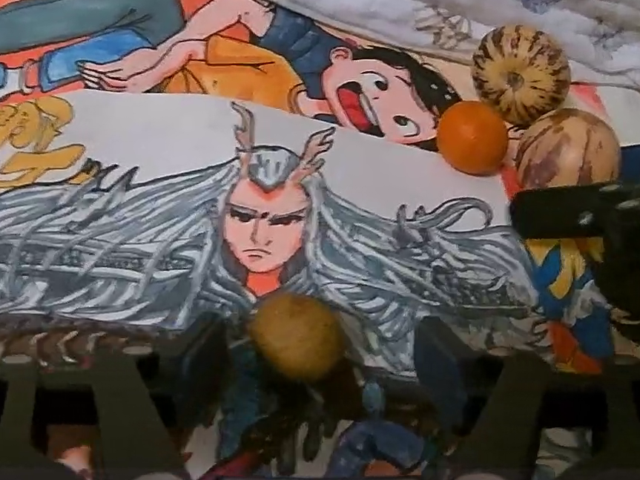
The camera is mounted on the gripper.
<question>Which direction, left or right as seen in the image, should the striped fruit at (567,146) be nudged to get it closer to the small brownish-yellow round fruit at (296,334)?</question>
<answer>Left</answer>
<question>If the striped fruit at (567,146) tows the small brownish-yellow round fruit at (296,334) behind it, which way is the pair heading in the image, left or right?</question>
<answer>Right</answer>
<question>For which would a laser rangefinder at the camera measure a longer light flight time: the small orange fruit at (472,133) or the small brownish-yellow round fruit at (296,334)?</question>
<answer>The small orange fruit</answer>
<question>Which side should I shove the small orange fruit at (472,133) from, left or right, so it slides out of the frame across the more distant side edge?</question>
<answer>Right</answer>
